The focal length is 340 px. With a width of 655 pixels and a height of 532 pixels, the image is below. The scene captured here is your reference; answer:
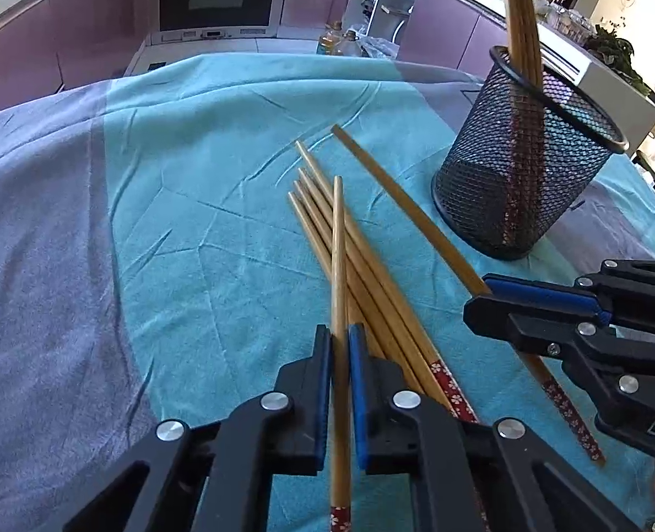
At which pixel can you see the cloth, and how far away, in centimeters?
(202, 223), 15.3 centimeters

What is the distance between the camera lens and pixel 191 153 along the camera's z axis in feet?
0.57

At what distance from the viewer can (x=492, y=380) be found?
0.449 feet

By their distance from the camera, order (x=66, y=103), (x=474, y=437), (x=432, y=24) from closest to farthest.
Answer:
(x=474, y=437) → (x=66, y=103) → (x=432, y=24)

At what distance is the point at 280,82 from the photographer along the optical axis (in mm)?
218

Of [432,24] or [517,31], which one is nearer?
[517,31]

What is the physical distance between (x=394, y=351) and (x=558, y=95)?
0.592 feet

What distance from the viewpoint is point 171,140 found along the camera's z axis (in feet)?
0.57

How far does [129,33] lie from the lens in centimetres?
127.1

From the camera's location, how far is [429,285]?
0.523ft

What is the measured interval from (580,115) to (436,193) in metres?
0.11

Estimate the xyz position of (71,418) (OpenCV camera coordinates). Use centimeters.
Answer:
(-9.7, 6.0, 9.2)

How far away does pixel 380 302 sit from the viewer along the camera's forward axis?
0.14 m

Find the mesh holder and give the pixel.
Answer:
(527,168)

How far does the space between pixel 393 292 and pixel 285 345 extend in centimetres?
5.3

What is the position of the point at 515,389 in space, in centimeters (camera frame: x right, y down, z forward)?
(8.9, 6.0, 13.6)

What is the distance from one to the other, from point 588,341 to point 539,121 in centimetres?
9.3

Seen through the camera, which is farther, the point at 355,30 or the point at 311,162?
the point at 355,30

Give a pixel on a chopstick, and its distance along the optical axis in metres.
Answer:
[338,278], 0.141 metres

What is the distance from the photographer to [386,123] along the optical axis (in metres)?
0.23
